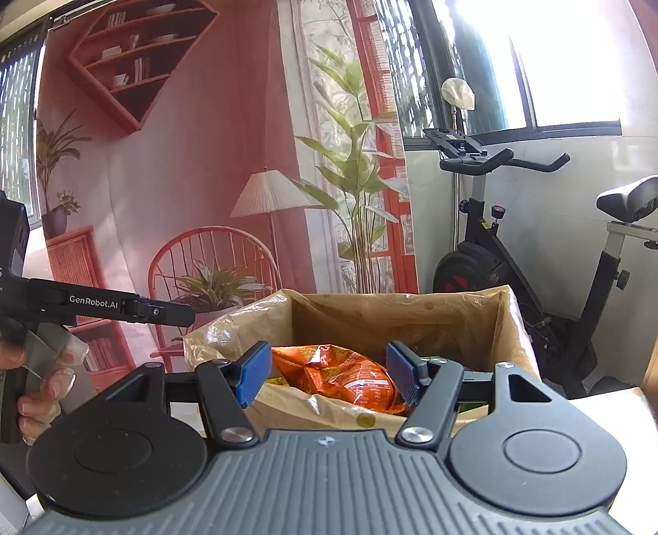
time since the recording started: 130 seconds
How far off is point [223, 406] from whoever took this picture, in centimeters? Digits only. Answer: 6.7
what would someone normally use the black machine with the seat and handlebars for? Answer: it's normally used for pedalling in place to get some exercise indoors.
The cardboard box at [395, 321] — depth, in centimeters? Digits only. Answer: 35.7
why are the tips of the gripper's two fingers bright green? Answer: they're not green, they're blue
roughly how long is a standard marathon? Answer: about 42 kilometres
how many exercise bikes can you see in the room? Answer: there is one exercise bike.
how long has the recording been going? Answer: 130 seconds
